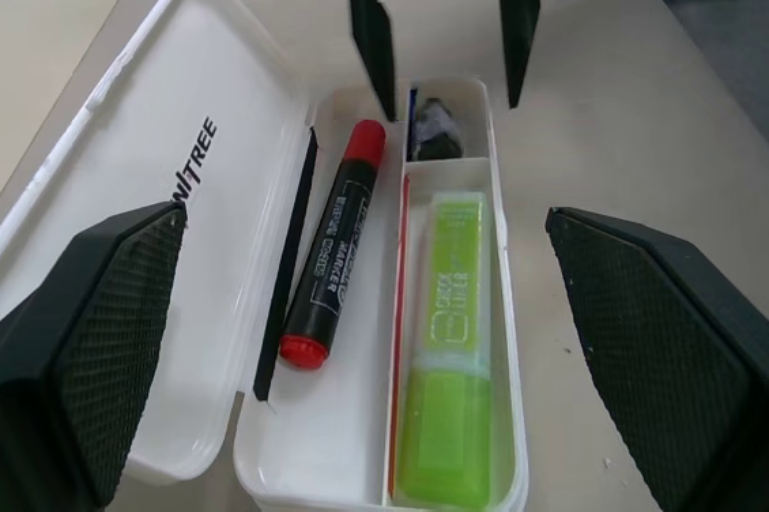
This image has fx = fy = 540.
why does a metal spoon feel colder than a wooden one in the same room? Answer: metal conducts heat away from your hand faster than wood does.
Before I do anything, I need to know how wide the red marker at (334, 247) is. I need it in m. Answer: 0.018
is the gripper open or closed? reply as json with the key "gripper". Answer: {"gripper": "open"}
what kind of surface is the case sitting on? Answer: it's sitting on a plain, light-coloured flat surface, like a tabletop.
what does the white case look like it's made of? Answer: hard plastic
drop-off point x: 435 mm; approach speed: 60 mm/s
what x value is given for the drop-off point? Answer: the drop-off point's x value is 435 mm.
